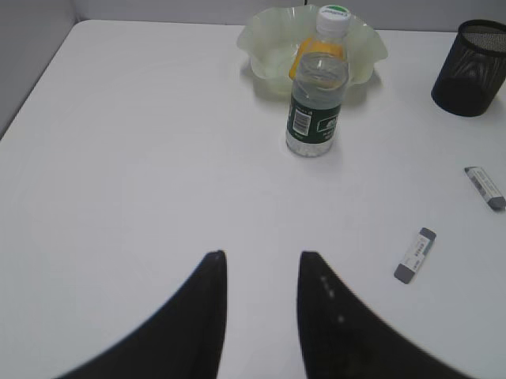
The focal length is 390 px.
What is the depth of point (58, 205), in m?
0.418
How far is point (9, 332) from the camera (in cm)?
33.1
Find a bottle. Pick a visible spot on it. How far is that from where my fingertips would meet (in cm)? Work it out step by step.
Where the fingertips would meet: at (261, 290), depth ≈ 12.0 cm
Bottle: at (320, 79), depth ≈ 39.9 cm
Ahead = object depth − fingertip depth = 39.9 − 12.0 = 27.9 cm
Right of the fingertips ≈ 6.6 cm
Down from the fingertips ≈ -13.4 cm
Distance = √(ahead² + right² + down²) = √(27.9² + 6.6² + (-13.4)²) = 31.6 cm
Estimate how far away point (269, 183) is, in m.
0.447
